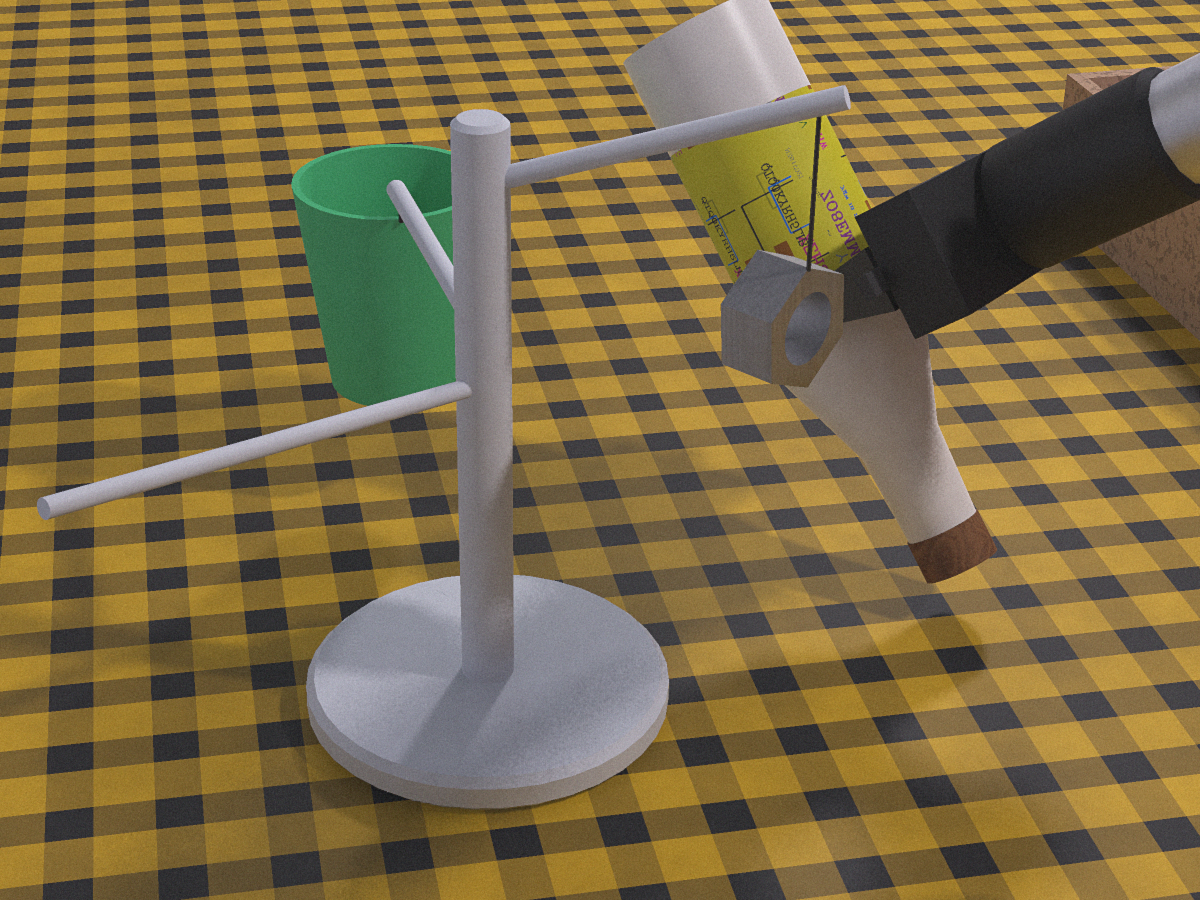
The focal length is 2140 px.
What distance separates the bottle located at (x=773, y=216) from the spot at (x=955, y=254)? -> About 90 mm.
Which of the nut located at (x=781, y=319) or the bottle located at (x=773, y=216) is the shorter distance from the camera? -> The nut.
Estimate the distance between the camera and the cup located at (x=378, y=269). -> About 823 mm.
